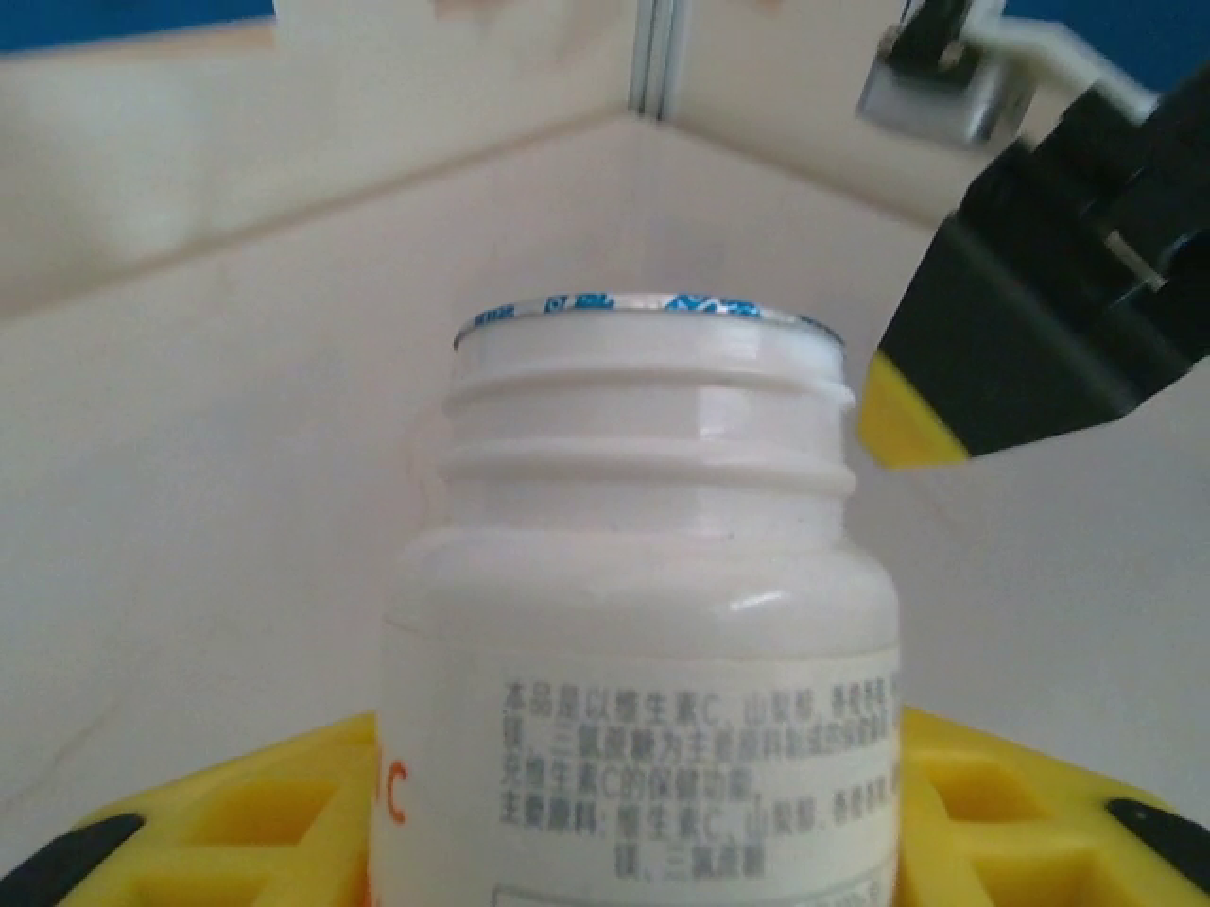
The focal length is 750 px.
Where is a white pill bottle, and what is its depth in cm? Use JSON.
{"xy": [639, 709], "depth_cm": 5.1}
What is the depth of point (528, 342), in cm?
6.2
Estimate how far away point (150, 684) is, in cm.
27.8
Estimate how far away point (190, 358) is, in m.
0.419
